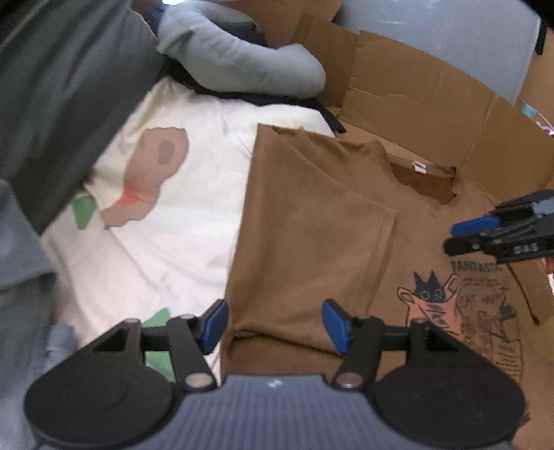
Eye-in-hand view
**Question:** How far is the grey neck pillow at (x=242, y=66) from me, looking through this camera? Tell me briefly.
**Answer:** That's 268 millimeters.

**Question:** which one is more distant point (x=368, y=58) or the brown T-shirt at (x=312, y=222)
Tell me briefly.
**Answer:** Point (x=368, y=58).

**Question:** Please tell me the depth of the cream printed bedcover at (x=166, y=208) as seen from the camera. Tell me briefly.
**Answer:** The cream printed bedcover at (x=166, y=208) sits about 255 millimeters away.

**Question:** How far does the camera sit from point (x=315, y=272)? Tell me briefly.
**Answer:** That's 224 millimeters.

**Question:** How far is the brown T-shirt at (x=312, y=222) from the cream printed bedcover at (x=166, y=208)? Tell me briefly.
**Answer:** Approximately 154 millimeters.

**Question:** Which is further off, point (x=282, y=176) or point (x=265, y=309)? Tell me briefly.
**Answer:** Point (x=282, y=176) is deeper.

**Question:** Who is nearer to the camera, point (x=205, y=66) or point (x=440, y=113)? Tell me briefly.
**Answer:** Looks like point (x=205, y=66).

